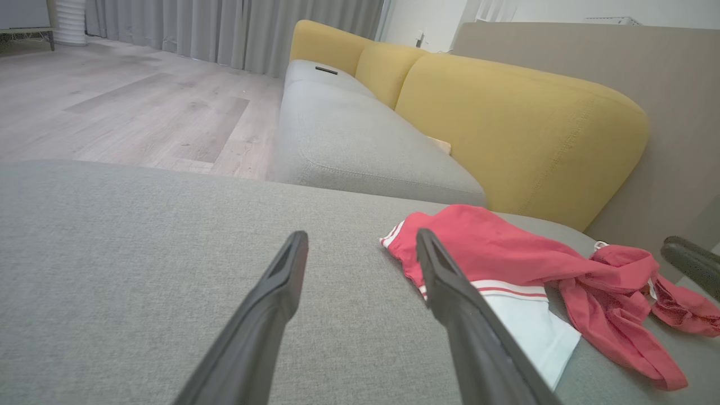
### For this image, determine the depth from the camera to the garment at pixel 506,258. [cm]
Approximately 29.5 cm.

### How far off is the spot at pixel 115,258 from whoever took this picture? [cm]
Around 21.6 cm.

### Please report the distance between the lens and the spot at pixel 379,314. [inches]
9.4 in.

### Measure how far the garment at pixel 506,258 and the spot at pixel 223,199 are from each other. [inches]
Around 13.0 in.

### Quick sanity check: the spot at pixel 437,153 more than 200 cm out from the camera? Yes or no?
no

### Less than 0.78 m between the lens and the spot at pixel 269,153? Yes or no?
no

